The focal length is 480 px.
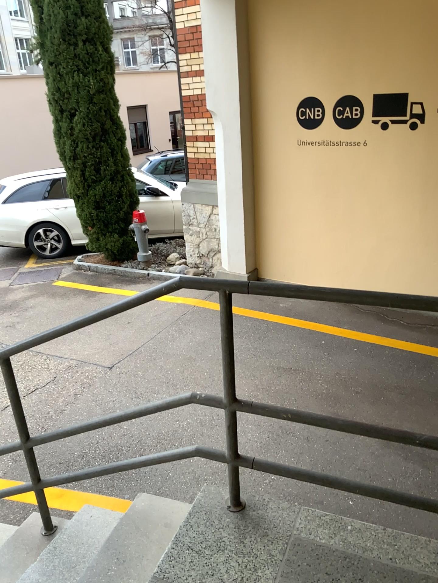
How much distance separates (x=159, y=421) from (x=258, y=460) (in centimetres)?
216

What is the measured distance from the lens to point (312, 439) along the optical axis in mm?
3459

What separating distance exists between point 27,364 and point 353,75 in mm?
4295

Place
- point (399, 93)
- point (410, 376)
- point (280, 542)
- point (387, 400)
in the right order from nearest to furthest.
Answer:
point (280, 542)
point (387, 400)
point (410, 376)
point (399, 93)

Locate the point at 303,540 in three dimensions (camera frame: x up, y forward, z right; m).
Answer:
(-0.90, 1.70, 0.30)

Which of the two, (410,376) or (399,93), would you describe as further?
(399,93)

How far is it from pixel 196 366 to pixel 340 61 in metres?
3.33

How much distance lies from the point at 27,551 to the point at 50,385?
7.48 feet

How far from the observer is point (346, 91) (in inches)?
191

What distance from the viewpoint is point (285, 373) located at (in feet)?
14.3

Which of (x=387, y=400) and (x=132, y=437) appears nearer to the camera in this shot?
(x=132, y=437)

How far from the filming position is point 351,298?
1336 mm

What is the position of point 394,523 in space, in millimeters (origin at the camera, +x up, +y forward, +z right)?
(-1262, 2551, 932)

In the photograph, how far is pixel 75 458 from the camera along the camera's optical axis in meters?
3.41

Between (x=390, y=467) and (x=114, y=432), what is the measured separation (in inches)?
76.4

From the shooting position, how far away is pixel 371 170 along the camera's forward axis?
4.96 metres

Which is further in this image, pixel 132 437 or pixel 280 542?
pixel 132 437

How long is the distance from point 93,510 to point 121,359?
8.45ft

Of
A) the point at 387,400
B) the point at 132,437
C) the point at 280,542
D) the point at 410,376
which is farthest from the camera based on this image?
the point at 410,376

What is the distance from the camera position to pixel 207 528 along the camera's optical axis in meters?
1.78

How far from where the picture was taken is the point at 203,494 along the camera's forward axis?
1942 millimetres

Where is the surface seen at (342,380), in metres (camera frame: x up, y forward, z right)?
(-0.82, 4.17, 1.07)

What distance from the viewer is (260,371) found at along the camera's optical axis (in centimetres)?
443
